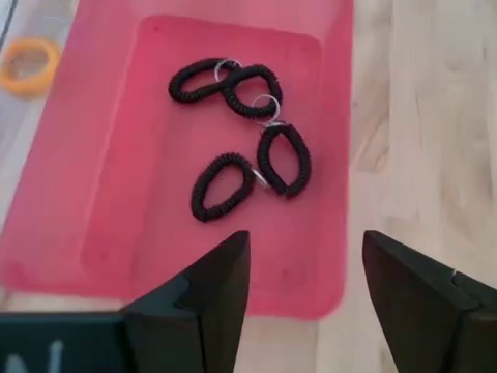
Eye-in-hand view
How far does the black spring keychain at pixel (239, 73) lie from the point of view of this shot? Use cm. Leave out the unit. 28.1
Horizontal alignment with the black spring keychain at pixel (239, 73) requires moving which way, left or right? left
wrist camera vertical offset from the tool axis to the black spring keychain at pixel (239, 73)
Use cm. 5.2 up
